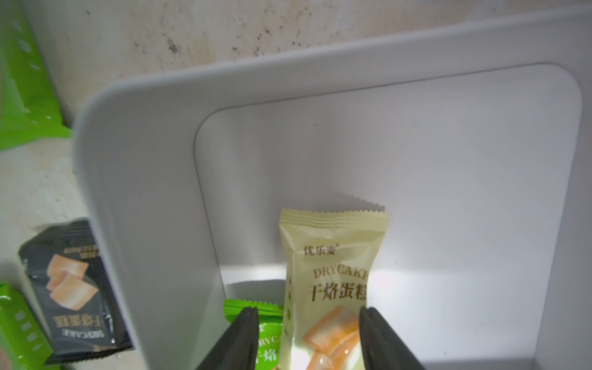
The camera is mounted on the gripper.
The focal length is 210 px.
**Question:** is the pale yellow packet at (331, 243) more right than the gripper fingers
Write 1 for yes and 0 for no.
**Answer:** 1

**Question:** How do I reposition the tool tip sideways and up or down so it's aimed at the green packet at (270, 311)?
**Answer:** 1.6 cm to the left; 1.8 cm down

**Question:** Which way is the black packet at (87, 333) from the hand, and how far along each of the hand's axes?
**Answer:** 12.6 cm to the left; 3.8 cm down; 1.1 cm forward

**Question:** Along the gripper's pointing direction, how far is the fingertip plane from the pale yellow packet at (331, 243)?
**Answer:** 1.5 cm

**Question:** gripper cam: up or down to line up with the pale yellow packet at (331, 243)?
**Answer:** up

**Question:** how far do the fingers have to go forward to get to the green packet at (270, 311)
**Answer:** 1.0 cm

